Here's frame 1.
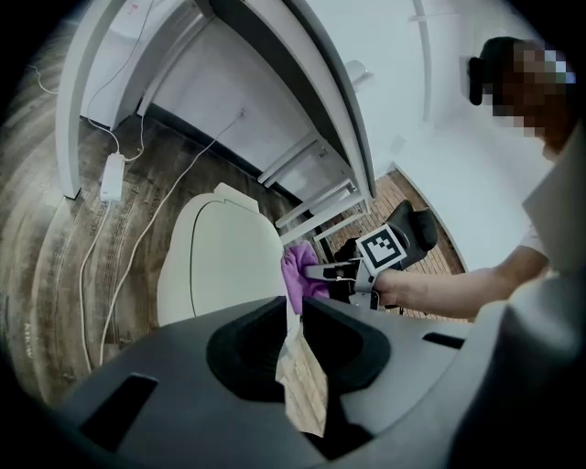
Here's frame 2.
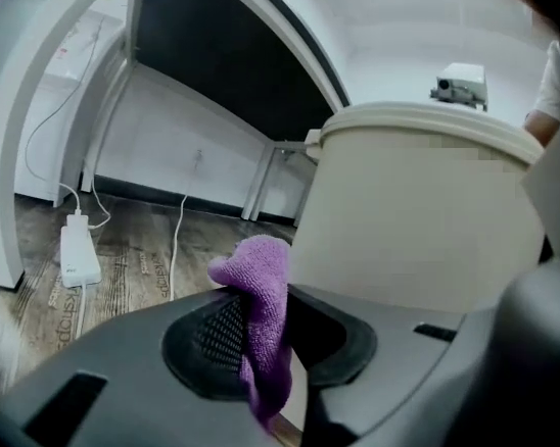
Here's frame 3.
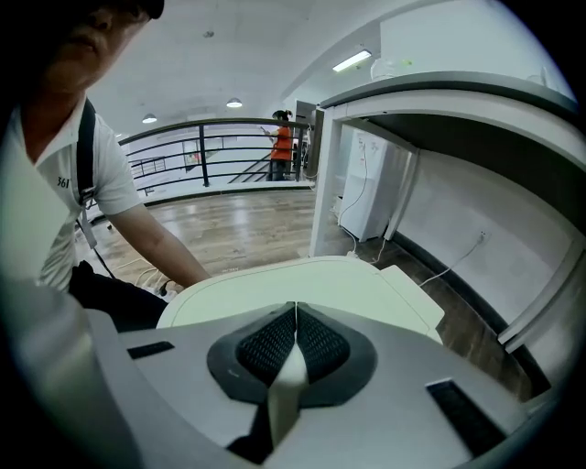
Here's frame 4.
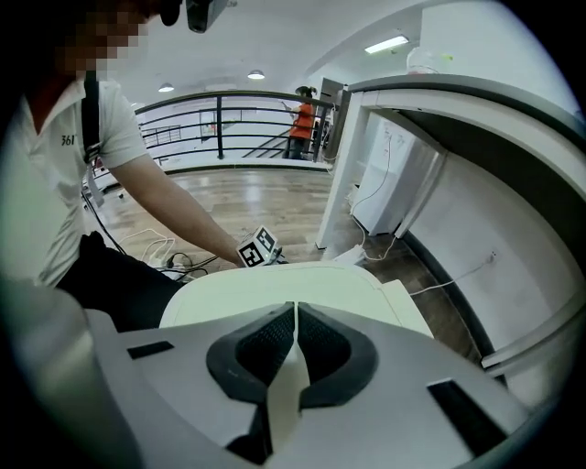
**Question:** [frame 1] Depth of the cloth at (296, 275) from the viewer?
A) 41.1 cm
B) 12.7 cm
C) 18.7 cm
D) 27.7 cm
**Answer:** D

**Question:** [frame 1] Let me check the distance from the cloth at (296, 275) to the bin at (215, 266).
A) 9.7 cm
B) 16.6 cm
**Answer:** B

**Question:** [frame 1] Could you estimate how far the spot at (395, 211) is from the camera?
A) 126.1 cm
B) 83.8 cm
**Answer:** B

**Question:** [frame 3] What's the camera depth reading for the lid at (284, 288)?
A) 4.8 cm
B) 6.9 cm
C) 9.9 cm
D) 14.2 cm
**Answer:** D

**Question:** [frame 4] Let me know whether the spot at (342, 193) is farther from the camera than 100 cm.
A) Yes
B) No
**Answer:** B

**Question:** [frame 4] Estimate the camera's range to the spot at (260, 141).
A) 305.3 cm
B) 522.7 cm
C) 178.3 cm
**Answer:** C

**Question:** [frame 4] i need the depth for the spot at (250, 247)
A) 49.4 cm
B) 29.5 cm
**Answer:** B

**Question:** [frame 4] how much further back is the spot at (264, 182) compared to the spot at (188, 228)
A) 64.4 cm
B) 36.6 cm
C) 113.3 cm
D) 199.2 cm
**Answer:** C

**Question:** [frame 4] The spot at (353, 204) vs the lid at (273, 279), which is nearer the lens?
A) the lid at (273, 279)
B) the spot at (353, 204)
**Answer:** A

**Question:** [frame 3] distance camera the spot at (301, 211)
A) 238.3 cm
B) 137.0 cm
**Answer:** B

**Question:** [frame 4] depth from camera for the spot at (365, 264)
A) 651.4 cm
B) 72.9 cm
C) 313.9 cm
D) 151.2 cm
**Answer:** B

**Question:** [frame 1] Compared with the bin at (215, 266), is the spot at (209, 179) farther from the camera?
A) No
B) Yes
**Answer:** B

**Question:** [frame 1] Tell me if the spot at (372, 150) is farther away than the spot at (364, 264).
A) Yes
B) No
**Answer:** A

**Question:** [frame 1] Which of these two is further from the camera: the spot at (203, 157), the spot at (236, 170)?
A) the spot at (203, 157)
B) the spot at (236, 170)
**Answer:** B

